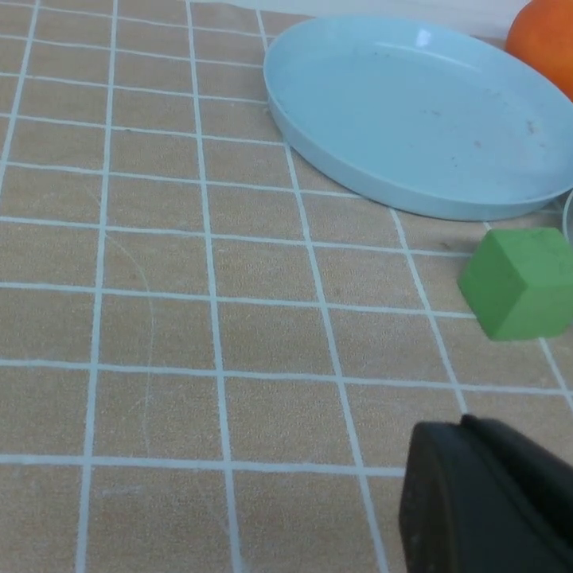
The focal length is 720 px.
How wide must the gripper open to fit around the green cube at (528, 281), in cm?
~4.8 cm.
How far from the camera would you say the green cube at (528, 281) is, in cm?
~28.6 cm.
